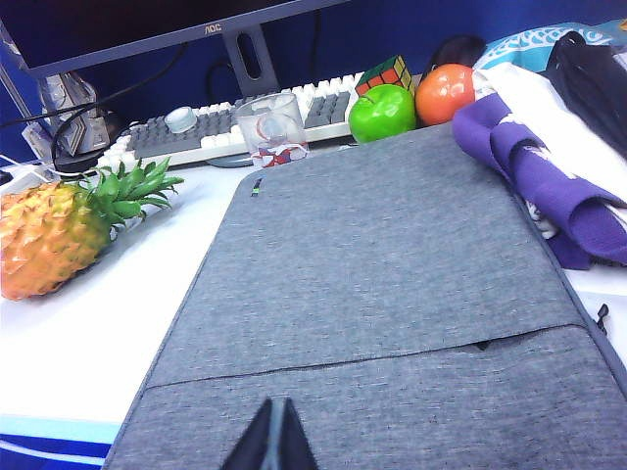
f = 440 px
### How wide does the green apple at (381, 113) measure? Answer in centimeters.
7.9 centimeters

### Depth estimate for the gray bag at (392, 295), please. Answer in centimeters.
30.9 centimeters

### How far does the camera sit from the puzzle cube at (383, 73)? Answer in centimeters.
57.9 centimeters

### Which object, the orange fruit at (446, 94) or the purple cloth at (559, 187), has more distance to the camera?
The orange fruit

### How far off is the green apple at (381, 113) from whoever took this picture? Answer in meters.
0.517 meters

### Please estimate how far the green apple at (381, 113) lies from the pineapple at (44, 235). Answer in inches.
14.8 inches

